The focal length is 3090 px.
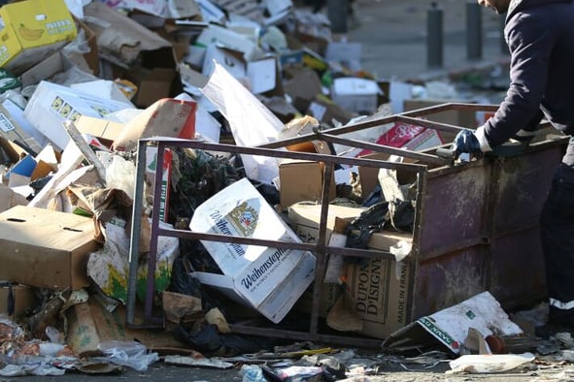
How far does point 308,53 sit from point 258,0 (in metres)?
1.19

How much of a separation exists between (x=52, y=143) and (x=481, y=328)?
4.13 m

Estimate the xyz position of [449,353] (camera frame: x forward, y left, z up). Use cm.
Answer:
(1214, -64, -64)

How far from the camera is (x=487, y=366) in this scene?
1160cm

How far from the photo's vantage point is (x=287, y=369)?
11517mm

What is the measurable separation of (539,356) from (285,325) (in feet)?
3.68

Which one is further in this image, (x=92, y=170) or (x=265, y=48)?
(x=265, y=48)

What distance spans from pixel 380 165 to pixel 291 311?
3.12 ft

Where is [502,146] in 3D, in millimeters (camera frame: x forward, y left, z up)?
(12797, -893, 183)

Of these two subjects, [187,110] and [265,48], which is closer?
[187,110]

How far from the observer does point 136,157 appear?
42.5ft

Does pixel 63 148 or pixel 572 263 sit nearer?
pixel 572 263

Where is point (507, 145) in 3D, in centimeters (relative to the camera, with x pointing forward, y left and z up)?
(1287, -92, 19)

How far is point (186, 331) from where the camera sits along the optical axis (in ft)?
40.9

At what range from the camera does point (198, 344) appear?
485 inches

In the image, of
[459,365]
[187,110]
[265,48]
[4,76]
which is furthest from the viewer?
[265,48]

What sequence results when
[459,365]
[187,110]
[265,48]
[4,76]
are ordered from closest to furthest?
[459,365] → [187,110] → [4,76] → [265,48]

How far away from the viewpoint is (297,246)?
12244mm

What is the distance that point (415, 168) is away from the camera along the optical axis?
12193mm

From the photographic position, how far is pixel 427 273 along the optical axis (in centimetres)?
1239

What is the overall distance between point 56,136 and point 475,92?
15663mm

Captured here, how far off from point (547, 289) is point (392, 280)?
1511 mm

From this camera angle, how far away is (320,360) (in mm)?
11886
